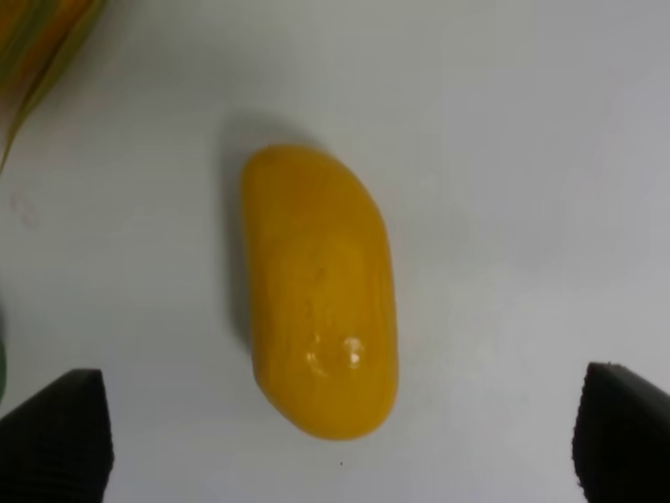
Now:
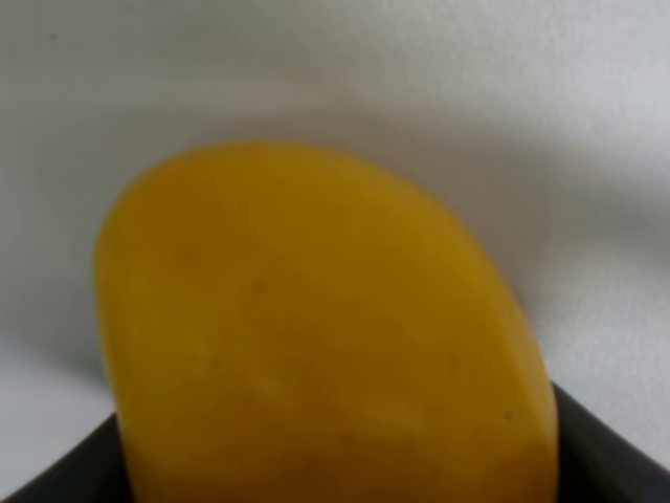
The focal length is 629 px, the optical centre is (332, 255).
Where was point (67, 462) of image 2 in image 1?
on the gripper
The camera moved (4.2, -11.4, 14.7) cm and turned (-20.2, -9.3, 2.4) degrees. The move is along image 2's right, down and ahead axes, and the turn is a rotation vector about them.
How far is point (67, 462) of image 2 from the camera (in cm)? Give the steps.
Same point in image 1: it moves with the camera, so can't triangulate
Depth ~ 9.5 cm
